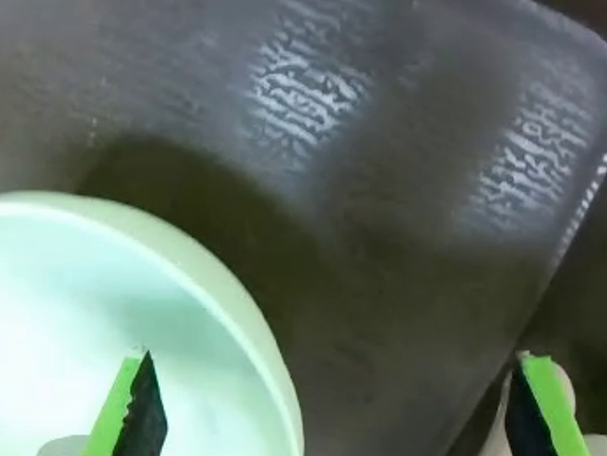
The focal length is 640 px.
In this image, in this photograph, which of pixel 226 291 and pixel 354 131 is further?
pixel 354 131

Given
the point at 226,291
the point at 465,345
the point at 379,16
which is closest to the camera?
the point at 226,291

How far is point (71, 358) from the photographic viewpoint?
0.557ft

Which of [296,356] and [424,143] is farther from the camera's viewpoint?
[296,356]

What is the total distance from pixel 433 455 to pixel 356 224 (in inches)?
3.17

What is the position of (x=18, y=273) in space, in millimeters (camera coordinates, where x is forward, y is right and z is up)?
(158, -75, -13)

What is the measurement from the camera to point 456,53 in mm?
152

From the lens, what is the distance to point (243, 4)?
0.505ft

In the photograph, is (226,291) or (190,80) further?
(190,80)

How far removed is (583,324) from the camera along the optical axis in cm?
15.7

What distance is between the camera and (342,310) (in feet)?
0.586

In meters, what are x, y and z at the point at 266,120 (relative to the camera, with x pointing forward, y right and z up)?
(0.162, -0.010, 0.027)

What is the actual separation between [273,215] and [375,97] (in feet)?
0.136

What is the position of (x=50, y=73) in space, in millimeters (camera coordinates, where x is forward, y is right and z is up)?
(166, -71, 42)

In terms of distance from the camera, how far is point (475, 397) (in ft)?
0.598

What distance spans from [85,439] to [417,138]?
0.106 metres

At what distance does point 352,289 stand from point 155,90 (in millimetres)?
76

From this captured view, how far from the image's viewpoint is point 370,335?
180mm

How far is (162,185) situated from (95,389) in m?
0.060

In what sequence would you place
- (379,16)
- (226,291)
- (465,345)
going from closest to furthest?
(226,291) → (379,16) → (465,345)

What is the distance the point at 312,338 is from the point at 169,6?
0.327 ft

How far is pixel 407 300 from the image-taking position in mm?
175

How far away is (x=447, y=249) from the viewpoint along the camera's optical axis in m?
0.169
